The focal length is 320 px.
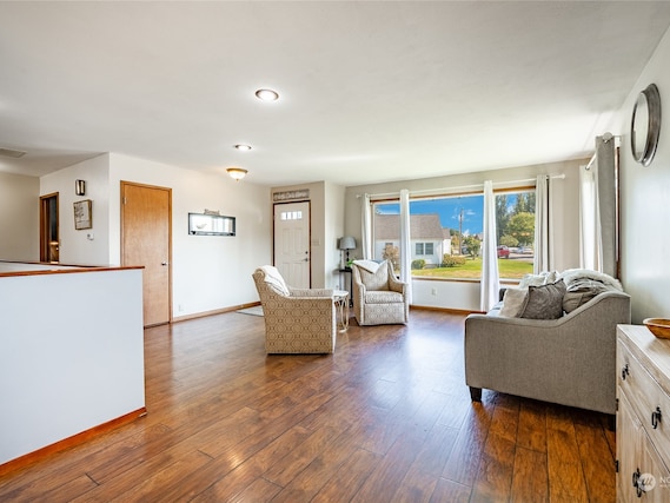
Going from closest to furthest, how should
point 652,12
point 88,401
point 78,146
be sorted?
point 652,12 < point 88,401 < point 78,146

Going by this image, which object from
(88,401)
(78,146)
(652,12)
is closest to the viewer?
(652,12)

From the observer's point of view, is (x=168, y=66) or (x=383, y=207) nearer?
(x=168, y=66)

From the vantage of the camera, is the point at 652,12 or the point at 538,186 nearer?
the point at 652,12

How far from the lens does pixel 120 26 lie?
1813 millimetres

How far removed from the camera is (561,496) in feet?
4.57

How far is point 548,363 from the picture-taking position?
80.3 inches

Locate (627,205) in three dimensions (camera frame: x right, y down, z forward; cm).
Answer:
(230, -36, 245)

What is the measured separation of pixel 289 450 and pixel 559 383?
1722 millimetres

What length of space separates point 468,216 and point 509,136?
2071 millimetres

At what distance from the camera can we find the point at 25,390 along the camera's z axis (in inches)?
69.8

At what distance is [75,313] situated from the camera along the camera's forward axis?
1962 mm

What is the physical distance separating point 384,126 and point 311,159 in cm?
149

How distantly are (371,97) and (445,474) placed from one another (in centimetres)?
255

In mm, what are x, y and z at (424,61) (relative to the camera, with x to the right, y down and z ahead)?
(587, -1236, 2090)

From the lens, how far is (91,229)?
4510mm

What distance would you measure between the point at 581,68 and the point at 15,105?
4.39m

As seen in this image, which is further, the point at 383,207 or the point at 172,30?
the point at 383,207

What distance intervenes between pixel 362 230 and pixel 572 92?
402 cm

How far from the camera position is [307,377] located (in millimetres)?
2798

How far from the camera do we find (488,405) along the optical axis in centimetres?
225

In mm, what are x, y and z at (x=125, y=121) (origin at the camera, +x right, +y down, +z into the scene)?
(-1987, -1232, 3174)

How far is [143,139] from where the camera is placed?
12.1ft
